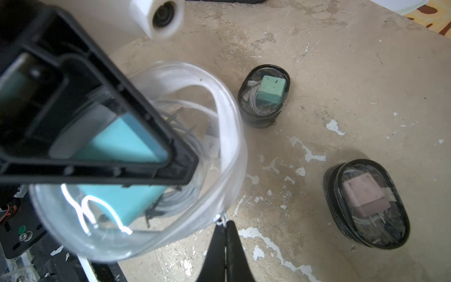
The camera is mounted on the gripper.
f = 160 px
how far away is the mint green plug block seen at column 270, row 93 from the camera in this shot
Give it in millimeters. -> About 267 mm.
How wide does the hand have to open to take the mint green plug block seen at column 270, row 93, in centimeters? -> Something like 4.1 cm.
